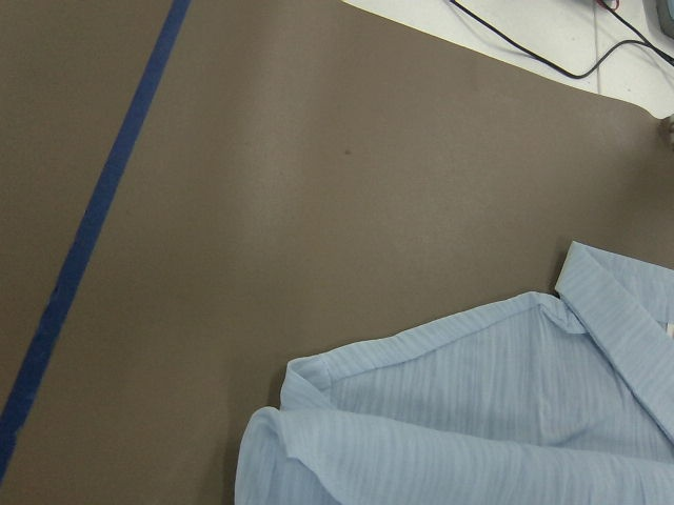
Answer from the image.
I want to know how far the surface at (198, 230) is from the camera. In metres, please. Roughly is fine. Answer in a sentence. The depth is 0.26m.
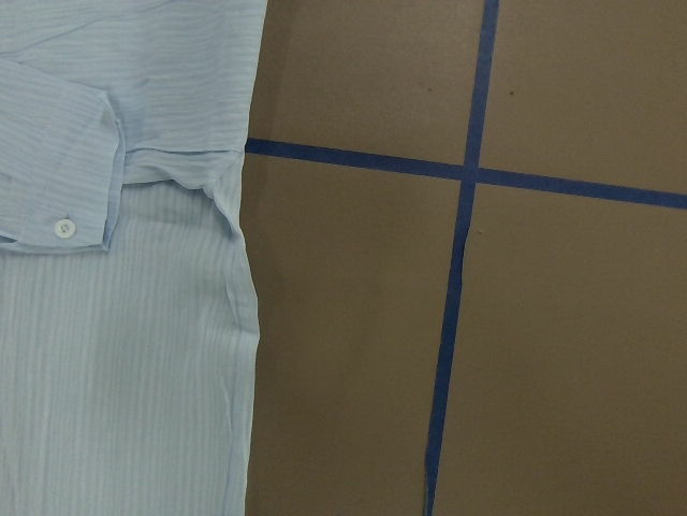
I want to know how far the surface at (600, 202) is from the camera. In metres, please. Roughly is fine. Answer in a sentence. The depth is 0.33m.
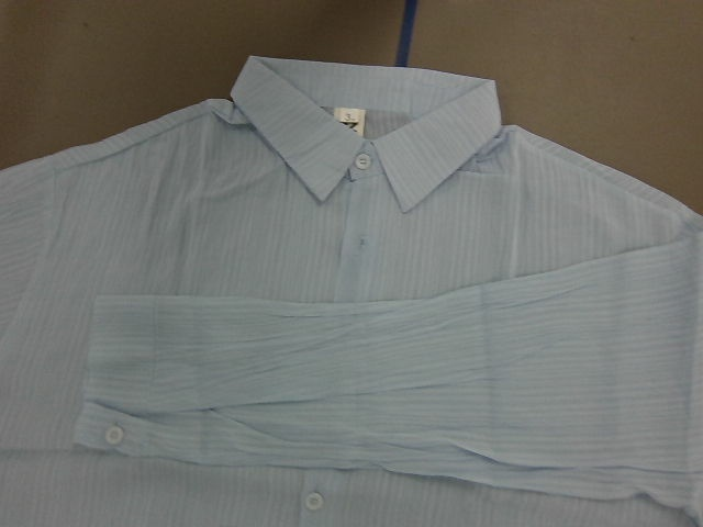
I want to know how far the surface at (233, 371) is from the camera. In metres, please. Roughly is fine. Answer in a sentence. The depth is 0.37m.
